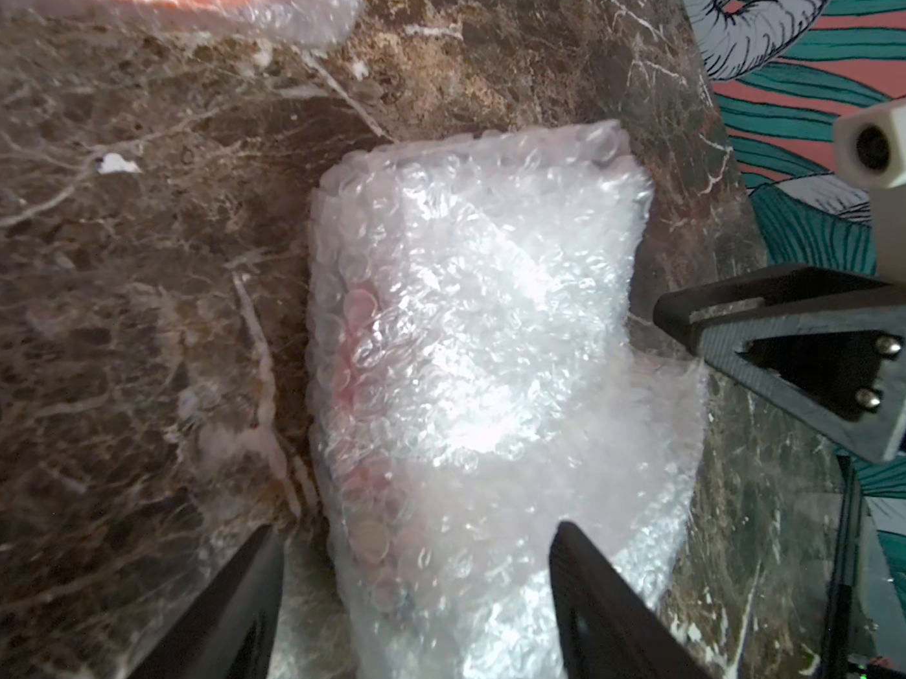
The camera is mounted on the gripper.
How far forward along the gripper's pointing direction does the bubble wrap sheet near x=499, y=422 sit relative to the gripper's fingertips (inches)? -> around 1.6 inches
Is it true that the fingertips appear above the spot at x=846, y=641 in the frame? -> yes
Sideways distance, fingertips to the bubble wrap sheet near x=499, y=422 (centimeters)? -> right 2.6 centimeters
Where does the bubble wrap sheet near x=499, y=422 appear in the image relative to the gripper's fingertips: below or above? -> above
